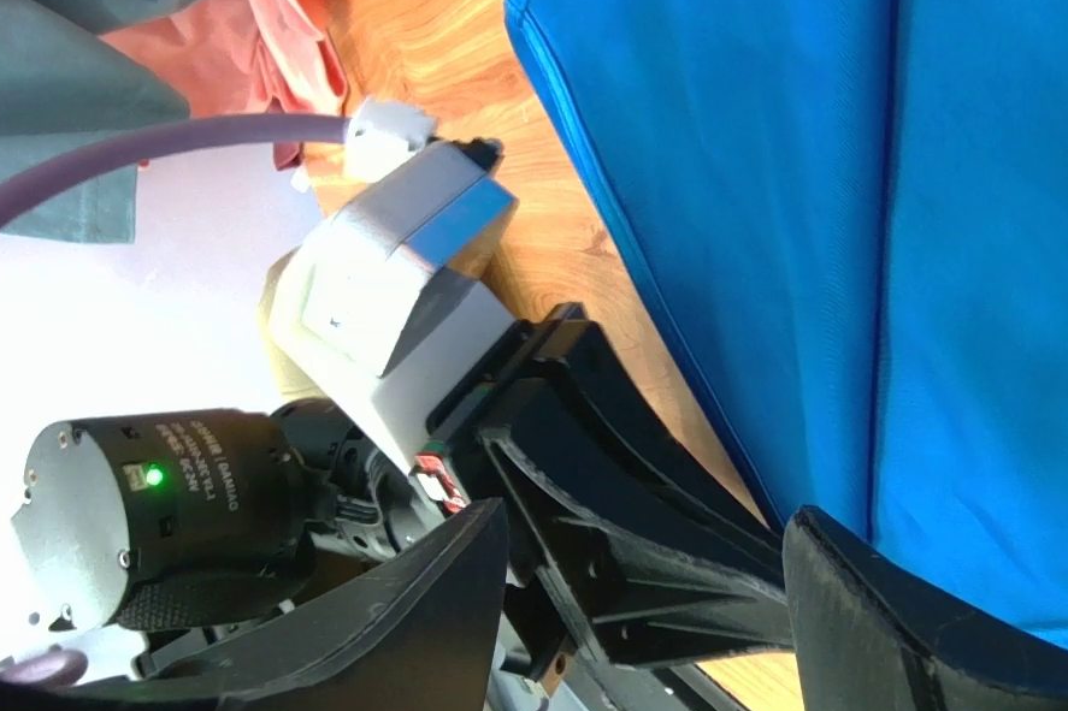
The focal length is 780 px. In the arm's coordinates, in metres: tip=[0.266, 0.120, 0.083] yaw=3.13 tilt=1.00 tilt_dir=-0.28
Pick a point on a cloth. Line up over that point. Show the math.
Cloth: pixel (1016, 224)
Where the gripper would land: (904, 389)
Error right in the picture ~ 0.016 m
Error up in the picture ~ 0.046 m
Picture right, in the arm's axes = (cos(yaw), sin(yaw)) = (cos(3.13), sin(3.13)) = (-1.000, 0.012)
Picture up, in the arm's axes = (-sin(yaw), cos(yaw)) = (-0.012, -1.000)
Move = error right * picture right + error up * picture up = 0.016 * (-1.000, 0.012) + 0.046 * (-0.012, -1.000) = (-0.017, -0.046) m
New position = tip + move = (0.266, 0.120) + (-0.017, -0.046) = (0.249, 0.074) m
Length of the move = sqrt((-0.017)**2 + (-0.046)**2) = 0.049 m
Lined up already (within 0.02 m)? 0.049 >= 0.02, so no
